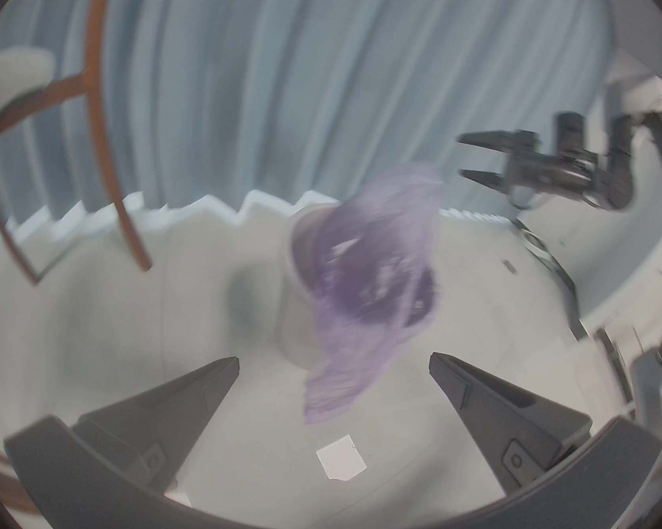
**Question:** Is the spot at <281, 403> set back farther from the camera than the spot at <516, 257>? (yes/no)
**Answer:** No

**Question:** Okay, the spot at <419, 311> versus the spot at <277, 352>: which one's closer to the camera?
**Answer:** The spot at <419, 311>

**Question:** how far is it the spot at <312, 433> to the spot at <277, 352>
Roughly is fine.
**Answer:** 0.16 metres

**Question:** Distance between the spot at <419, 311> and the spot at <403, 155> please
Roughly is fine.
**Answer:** 0.64 metres

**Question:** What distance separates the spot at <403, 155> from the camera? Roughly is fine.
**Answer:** 0.66 metres

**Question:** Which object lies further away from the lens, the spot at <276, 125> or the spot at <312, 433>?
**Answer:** The spot at <276, 125>

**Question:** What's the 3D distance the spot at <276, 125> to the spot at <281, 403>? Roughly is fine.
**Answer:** 0.64 metres

